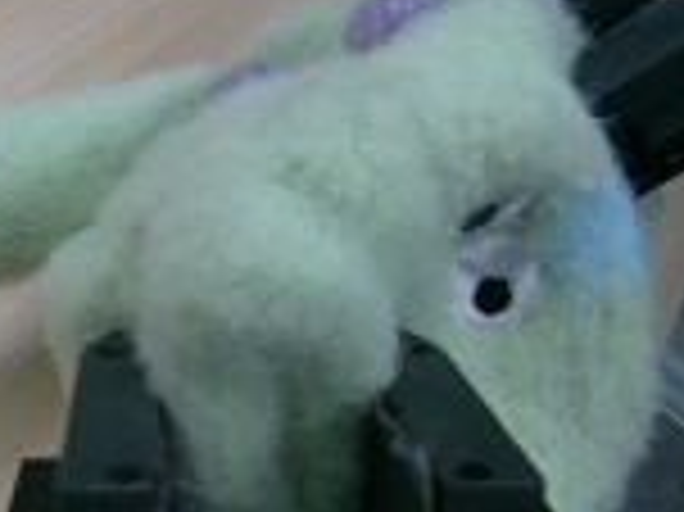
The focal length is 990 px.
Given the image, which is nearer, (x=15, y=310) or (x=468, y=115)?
(x=468, y=115)

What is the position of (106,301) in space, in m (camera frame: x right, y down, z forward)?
(-0.023, 0.004, 0.093)

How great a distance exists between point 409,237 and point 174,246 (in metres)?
0.02

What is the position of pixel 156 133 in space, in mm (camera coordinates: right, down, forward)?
(-22, -14, 113)

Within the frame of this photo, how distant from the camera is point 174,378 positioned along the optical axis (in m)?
0.08

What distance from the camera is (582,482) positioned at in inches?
4.06

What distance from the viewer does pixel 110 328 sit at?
0.306ft

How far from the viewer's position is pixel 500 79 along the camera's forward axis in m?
0.10

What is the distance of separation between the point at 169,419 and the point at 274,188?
22 millimetres

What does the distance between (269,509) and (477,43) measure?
5.0 centimetres

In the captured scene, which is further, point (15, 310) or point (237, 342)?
point (15, 310)

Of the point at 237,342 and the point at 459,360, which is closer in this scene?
the point at 237,342

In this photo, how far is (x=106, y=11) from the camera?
0.21m

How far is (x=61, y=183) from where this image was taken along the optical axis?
10.4cm

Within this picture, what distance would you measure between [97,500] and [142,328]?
20mm

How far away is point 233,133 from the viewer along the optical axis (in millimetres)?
94

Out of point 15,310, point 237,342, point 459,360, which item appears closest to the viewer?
point 237,342

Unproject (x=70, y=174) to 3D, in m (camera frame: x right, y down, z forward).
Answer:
(-0.030, -0.009, 0.105)

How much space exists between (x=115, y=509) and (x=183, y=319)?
0.73 inches

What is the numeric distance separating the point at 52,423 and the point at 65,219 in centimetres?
5.5

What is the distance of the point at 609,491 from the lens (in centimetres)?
10.4

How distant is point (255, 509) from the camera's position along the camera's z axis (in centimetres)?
8.5

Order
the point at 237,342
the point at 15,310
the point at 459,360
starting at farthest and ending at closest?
the point at 15,310 > the point at 459,360 > the point at 237,342
